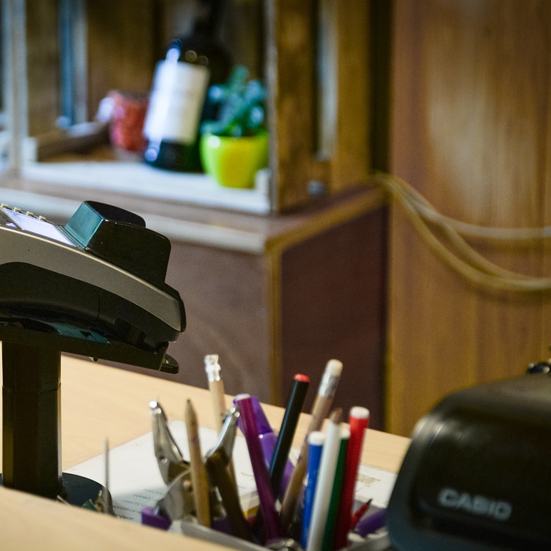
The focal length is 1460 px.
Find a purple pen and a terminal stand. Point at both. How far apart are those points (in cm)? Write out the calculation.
Purple pen: at (259, 467), depth ~ 85.4 cm
Terminal stand: at (38, 395), depth ~ 86.5 cm
Difference in the image plane ~ 13.7 cm
Depth difference = 86.5 - 85.4 = 1.1 cm
Straight-line distance = sqrt(difference in the image plane**2 + depth difference**2) = sqrt(13.7**2 + 1.1**2) = 13.7 cm
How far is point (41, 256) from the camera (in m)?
0.822
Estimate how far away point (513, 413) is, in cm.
77.4
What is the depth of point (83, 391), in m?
1.127
